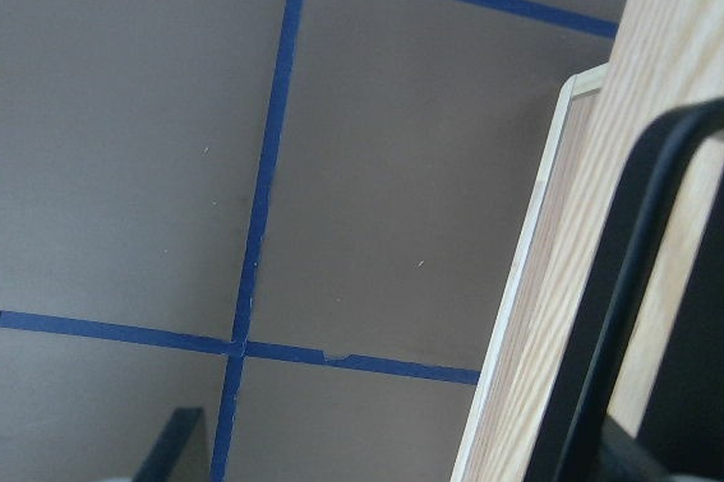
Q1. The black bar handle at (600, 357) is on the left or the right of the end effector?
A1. Right.

